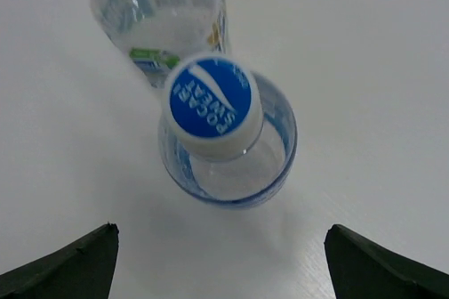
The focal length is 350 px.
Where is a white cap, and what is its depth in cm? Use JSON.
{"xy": [212, 109], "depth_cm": 9.9}
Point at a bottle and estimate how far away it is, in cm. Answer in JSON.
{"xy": [161, 13], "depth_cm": 16.0}
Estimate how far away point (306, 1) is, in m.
0.317
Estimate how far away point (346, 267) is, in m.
0.124
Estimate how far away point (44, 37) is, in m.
0.332
